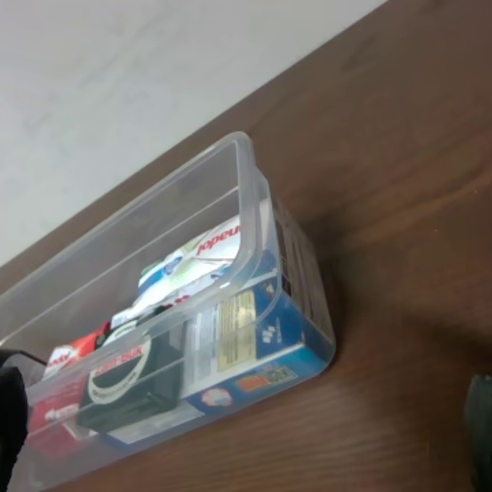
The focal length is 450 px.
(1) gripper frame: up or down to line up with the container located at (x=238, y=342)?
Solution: The gripper should go down.
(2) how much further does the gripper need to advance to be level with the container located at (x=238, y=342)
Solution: Roughly 14.1 cm ahead of the tips.
